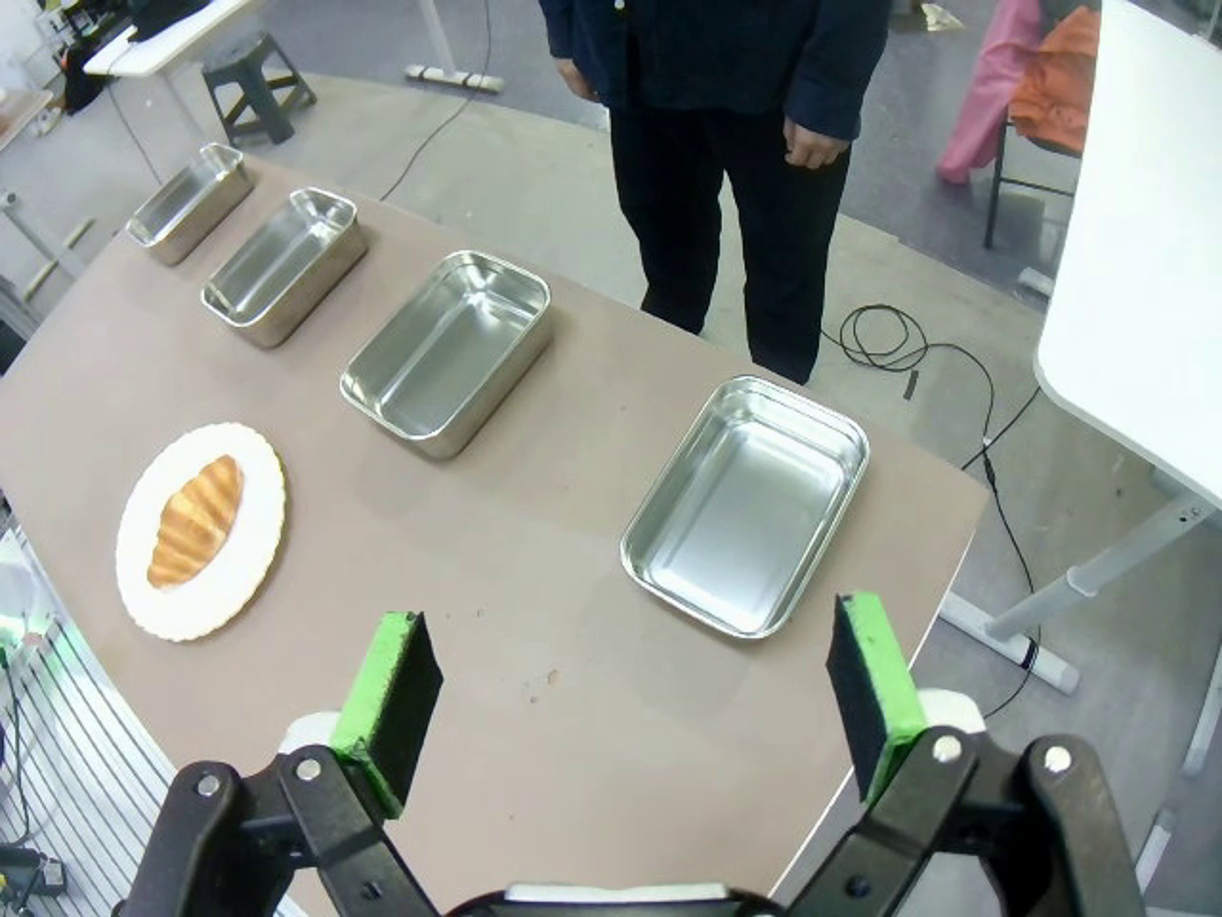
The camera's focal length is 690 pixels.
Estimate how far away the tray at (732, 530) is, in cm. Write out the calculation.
Real size ≈ 13.2 cm
Edges: (669, 463), (825, 547)
Size in pixels = √((825 - 669)² + (547 - 463)²) = 177 px
Distance from the camera = focal length · real size / size in pixels = 690 · 13.2 / 177 = 51.5 cm
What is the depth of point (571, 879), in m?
0.43
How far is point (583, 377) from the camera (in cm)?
60.2
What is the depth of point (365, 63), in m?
2.59
